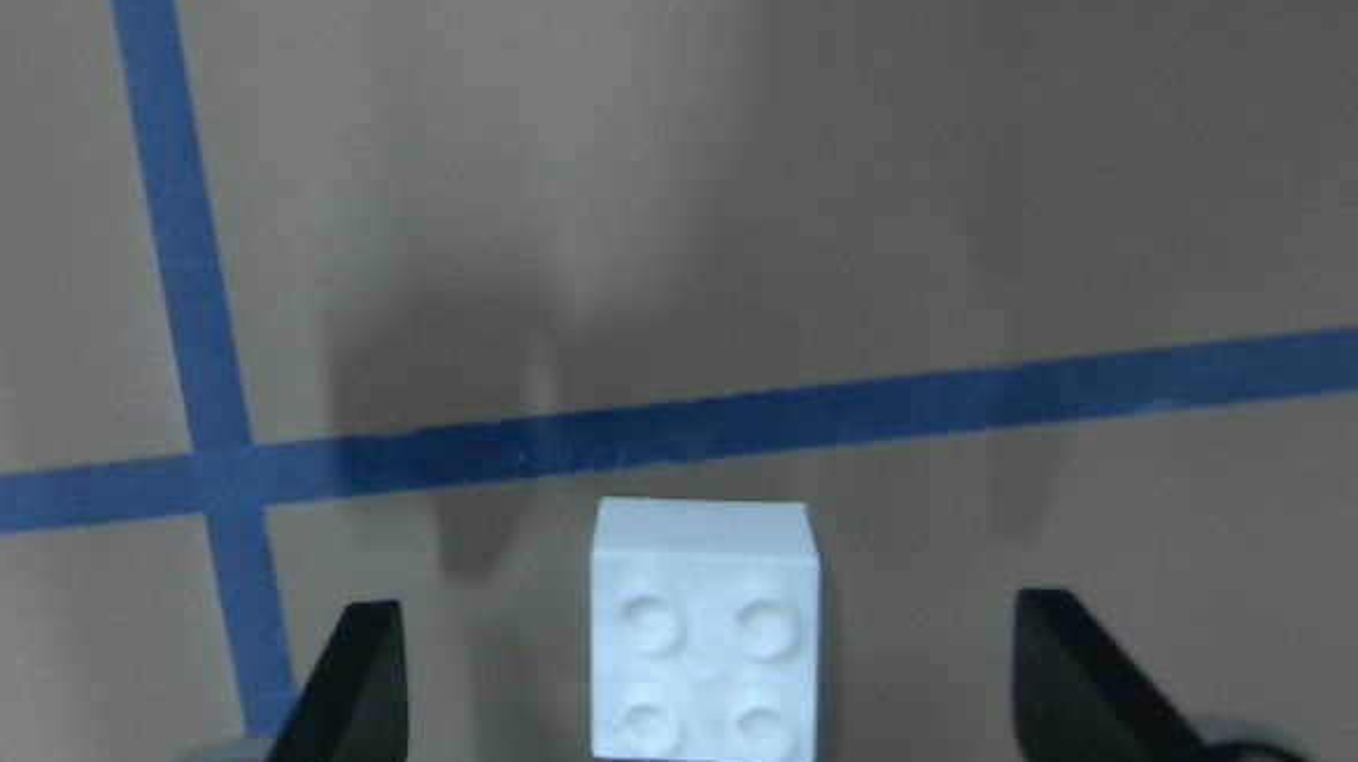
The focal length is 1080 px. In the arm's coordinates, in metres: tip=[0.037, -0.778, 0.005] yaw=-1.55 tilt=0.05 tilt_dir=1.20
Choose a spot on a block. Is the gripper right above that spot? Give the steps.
Block: at (706, 667)
Spot straight below the gripper: (702, 627)
Error right in the picture ~ 0.000 m
Error up in the picture ~ -0.002 m
Picture right, in the arm's axes = (cos(yaw), sin(yaw)) = (cos(-1.55), sin(-1.55)) = (0.021, -1.000)
Picture up, in the arm's axes = (-sin(yaw), cos(yaw)) = (1.000, 0.021)
Move = error right * picture right + error up * picture up = 0.000 * (0.021, -1.000) + (-0.002) * (1.000, 0.021) = (-0.002, 0.000) m
New position = tip + move = (0.037, -0.778) + (-0.002, 0.000) = (0.035, -0.778) m
Distance to move = sqrt((-0.002)**2 + 0.000**2) = 0.002 m
Lined up (within 0.02 m)? 0.002 < 0.02, so yes
